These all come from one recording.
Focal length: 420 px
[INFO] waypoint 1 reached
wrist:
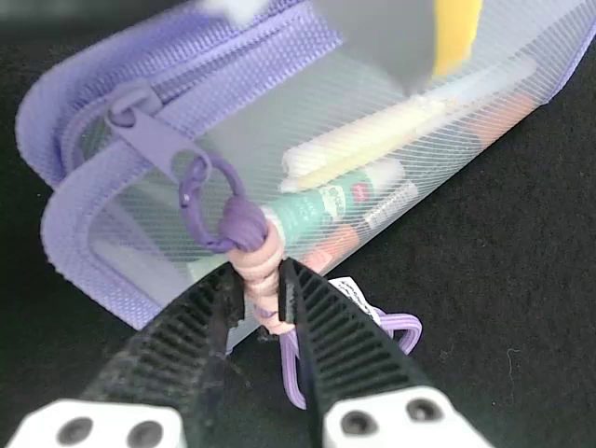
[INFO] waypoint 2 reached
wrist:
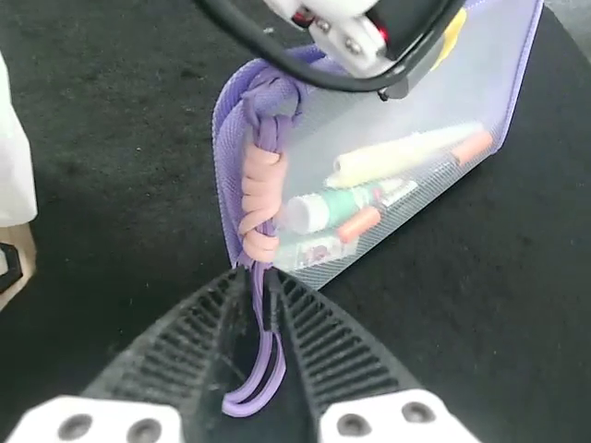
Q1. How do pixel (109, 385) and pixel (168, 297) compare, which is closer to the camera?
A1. pixel (109, 385)

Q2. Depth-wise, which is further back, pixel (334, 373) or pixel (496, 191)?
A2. pixel (496, 191)

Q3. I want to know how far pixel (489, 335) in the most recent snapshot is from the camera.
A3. 253 mm

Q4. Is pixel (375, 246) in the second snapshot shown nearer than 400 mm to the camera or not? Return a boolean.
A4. true

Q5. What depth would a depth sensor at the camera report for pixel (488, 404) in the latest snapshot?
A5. 235 mm

